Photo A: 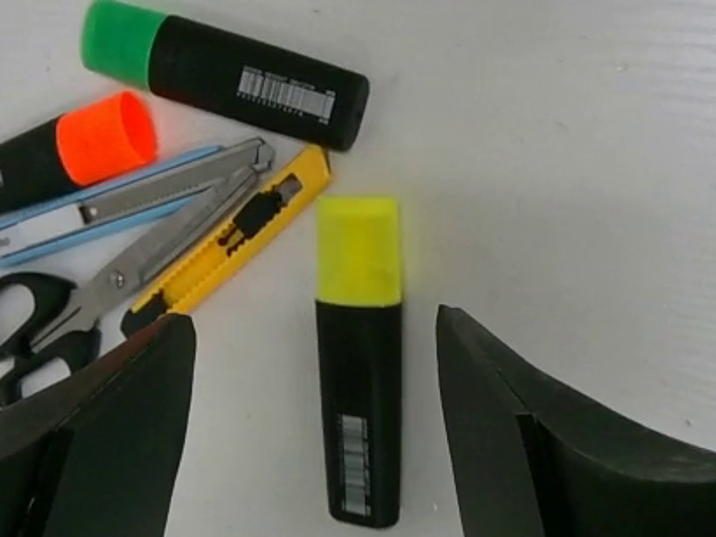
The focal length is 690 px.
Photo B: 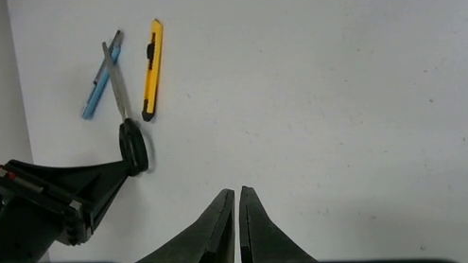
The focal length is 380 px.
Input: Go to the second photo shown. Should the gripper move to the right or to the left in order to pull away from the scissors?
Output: right
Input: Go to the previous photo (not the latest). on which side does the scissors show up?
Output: left
